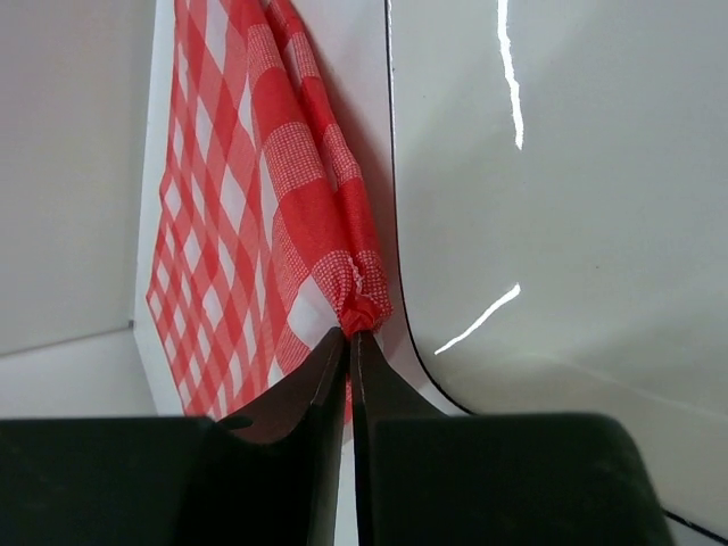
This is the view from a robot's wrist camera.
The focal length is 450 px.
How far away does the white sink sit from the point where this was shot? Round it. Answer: 5 inches
